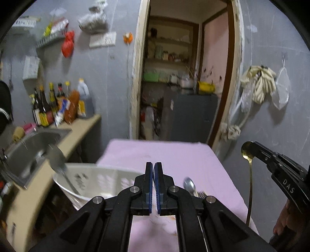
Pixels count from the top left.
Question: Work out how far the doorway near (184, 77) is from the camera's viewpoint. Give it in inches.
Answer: 51.9 inches

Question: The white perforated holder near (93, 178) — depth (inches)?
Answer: 8.7 inches

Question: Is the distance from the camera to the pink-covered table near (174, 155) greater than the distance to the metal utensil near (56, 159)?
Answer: Yes

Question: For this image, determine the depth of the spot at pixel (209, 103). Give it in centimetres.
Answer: 114.5 centimetres

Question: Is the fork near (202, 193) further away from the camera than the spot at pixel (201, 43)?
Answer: No

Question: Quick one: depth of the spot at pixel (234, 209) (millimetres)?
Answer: 246 millimetres

